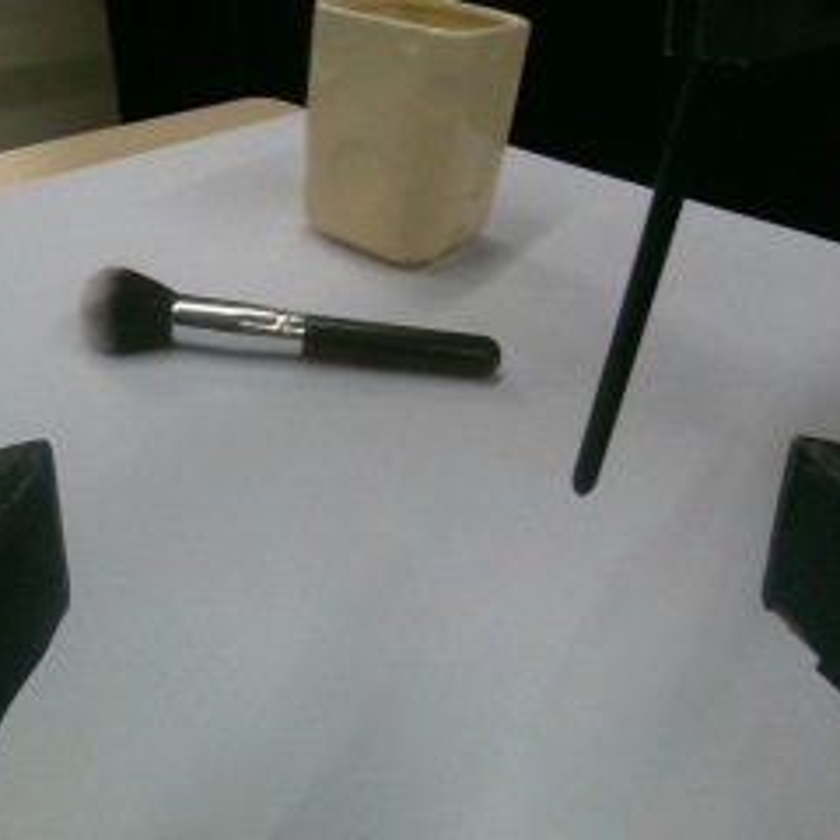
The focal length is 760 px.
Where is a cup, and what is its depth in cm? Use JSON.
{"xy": [414, 61], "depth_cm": 31.6}
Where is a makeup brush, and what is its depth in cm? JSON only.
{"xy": [141, 320], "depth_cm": 28.9}
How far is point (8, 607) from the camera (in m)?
0.079
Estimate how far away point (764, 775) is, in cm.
18.2
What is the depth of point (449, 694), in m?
0.191
